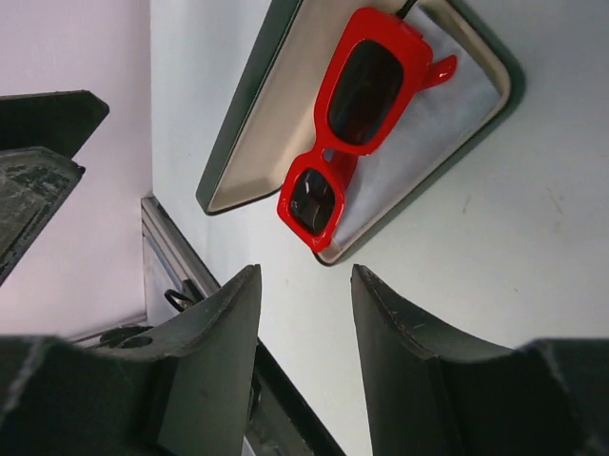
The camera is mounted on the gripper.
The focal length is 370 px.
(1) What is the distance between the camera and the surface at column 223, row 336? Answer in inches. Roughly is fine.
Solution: 3in
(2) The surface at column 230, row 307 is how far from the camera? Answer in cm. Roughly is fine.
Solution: 10cm
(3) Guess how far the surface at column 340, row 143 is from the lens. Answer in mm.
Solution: 197mm
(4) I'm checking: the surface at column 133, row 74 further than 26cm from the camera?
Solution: Yep
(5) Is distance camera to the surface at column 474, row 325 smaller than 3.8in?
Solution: Nope
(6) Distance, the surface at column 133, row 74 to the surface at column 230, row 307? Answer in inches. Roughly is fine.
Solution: 22in
